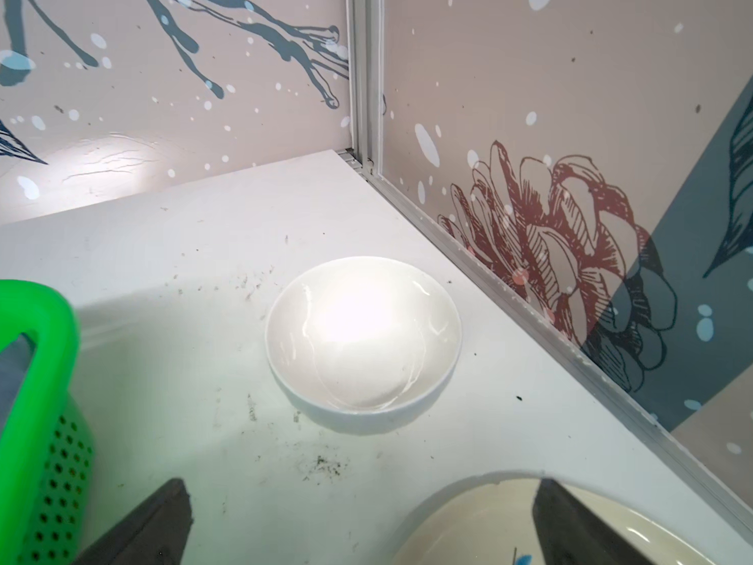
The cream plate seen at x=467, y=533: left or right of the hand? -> right
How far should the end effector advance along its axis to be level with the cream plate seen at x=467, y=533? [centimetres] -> 5.1 cm
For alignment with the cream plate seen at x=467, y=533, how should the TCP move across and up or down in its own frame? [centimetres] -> right by 5.8 cm, down by 9.9 cm
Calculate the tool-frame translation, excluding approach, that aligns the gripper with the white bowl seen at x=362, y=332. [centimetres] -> right by 0.1 cm, down by 6.0 cm
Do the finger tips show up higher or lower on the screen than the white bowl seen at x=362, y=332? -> lower
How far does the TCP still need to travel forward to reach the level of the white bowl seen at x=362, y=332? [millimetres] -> 180 mm
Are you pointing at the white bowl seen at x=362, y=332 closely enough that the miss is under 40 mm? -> no
